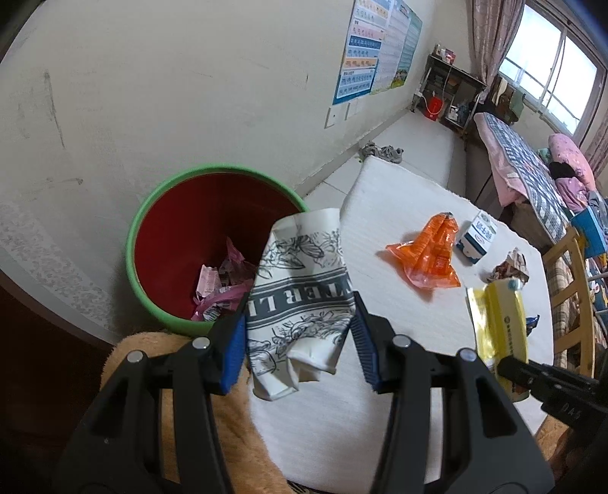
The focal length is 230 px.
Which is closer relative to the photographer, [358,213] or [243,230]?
[358,213]

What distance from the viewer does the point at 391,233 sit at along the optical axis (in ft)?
1.091

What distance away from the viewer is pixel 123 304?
42.2 cm

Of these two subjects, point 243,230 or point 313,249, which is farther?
point 243,230

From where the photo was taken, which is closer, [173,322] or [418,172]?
[173,322]

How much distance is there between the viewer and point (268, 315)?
98 mm

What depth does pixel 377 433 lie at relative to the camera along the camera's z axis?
17.0 centimetres

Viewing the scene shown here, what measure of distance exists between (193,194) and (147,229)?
9.1 cm

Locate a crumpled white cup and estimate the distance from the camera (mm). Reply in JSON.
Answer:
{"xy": [300, 300], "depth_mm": 102}

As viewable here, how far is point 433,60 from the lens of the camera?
1.681m

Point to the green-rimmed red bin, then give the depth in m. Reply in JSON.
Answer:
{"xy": [182, 243], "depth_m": 0.370}

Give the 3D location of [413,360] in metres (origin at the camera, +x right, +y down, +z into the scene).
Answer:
(0.037, 0.040, 0.064)

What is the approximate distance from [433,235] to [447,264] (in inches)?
1.81

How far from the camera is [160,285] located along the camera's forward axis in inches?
12.60

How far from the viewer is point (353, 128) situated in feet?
3.537

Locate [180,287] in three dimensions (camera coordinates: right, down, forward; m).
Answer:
(-0.231, 0.091, 0.394)

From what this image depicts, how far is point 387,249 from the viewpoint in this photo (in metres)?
0.298

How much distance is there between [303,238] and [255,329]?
0.046 metres

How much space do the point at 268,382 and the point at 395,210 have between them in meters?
0.342
